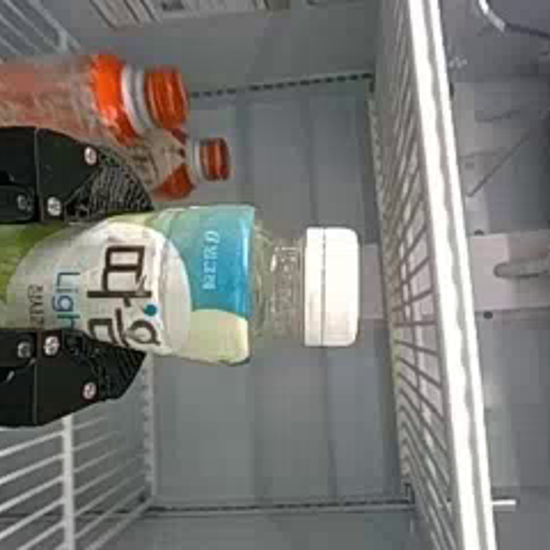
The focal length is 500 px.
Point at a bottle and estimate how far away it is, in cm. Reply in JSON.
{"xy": [177, 280], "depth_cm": 14.4}
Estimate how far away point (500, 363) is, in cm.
54.3
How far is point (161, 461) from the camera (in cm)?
57.0
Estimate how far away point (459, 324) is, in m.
0.212
